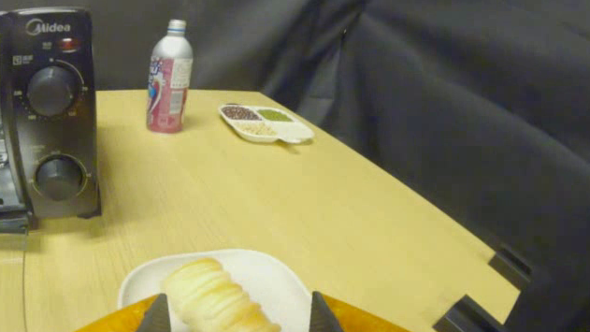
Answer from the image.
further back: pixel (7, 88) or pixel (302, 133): pixel (302, 133)
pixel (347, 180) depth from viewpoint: 43.7 cm
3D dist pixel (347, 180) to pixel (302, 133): 13.8 cm
